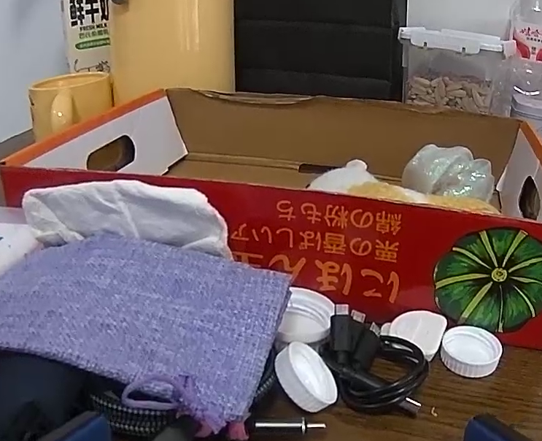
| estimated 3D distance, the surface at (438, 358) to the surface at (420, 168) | 6 inches |
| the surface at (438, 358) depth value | 10 inches |
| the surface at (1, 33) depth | 36 inches |
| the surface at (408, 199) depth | 11 inches |
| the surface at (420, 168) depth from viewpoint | 15 inches |
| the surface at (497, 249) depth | 9 inches |
